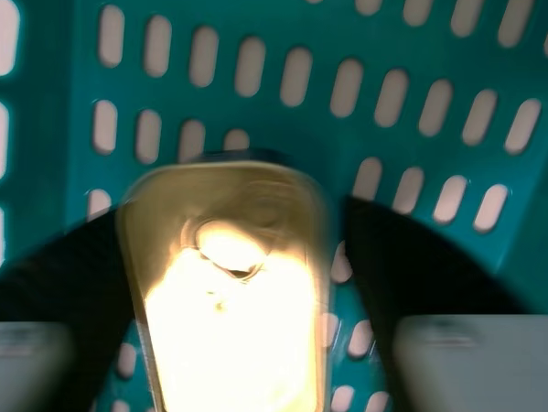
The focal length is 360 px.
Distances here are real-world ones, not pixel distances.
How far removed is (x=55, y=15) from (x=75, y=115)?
3.3cm

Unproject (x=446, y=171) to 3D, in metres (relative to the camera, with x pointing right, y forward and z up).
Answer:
(0.067, 0.136, 0.013)

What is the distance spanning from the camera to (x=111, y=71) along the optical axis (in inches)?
4.98

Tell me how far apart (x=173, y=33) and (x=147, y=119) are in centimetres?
3.2

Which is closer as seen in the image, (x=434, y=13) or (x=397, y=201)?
(x=434, y=13)

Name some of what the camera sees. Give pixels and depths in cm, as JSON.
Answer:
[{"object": "gold rounded-rectangular can", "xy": [226, 301], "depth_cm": 11.6}]

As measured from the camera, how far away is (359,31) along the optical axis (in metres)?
0.12

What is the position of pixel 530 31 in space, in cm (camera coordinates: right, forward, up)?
(8.8, 11.9, 6.0)

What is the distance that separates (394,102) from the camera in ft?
0.42

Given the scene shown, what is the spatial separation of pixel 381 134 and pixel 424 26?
39 millimetres

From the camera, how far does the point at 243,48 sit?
12.3 centimetres

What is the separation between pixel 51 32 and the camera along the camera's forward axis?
11.8 centimetres

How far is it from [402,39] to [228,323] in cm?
11.3

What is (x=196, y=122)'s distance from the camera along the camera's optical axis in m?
0.13

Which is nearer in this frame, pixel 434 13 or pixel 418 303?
pixel 418 303

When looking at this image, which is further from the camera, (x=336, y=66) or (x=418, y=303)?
(x=336, y=66)

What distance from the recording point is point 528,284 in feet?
0.44

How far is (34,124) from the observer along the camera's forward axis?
0.401 feet
